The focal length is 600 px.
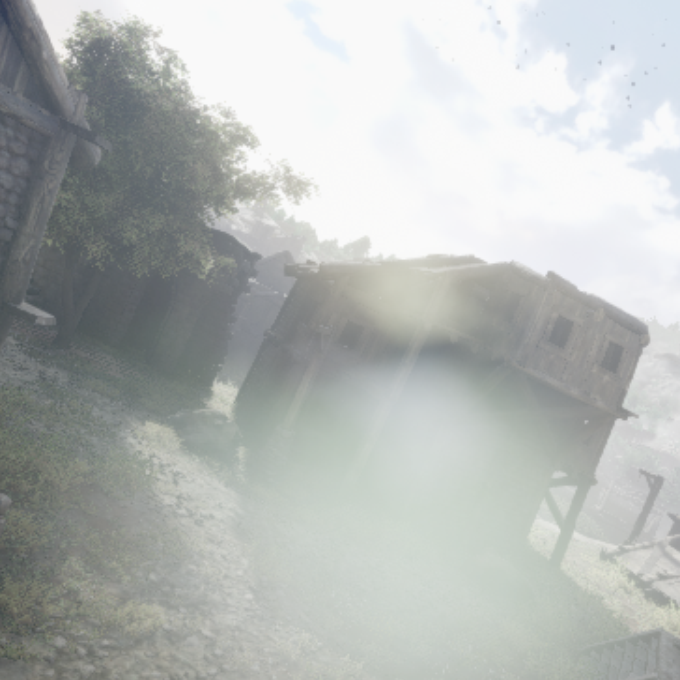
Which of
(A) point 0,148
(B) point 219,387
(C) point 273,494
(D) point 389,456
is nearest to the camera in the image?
(A) point 0,148

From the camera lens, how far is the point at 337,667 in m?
10.7

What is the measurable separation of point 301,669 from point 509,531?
43.5 ft

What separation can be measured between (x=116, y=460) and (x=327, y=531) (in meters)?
6.08

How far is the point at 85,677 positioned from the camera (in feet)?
27.5

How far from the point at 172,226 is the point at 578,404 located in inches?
635

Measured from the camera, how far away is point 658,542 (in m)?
26.8

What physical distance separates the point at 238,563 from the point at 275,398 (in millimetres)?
10692

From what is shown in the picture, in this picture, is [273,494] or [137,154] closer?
[273,494]

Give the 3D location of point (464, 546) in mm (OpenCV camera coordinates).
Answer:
(4395, 7185, 20242)

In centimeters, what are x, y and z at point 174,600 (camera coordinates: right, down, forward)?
(-282, 459, 1088)

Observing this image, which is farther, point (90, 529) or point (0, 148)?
point (90, 529)

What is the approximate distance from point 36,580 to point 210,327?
21.1m

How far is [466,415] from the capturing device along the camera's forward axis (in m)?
19.9

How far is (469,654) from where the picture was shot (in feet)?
42.5

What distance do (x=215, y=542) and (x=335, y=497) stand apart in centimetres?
682

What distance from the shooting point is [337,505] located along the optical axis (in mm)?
19492

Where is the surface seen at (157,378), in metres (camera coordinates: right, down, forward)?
(-7.23, 1.59, 25.57)

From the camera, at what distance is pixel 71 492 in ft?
40.5

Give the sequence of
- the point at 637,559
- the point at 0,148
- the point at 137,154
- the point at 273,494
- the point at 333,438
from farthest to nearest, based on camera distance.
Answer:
the point at 637,559 → the point at 333,438 → the point at 137,154 → the point at 273,494 → the point at 0,148

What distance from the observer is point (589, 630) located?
17.4m

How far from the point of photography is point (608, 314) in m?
18.8
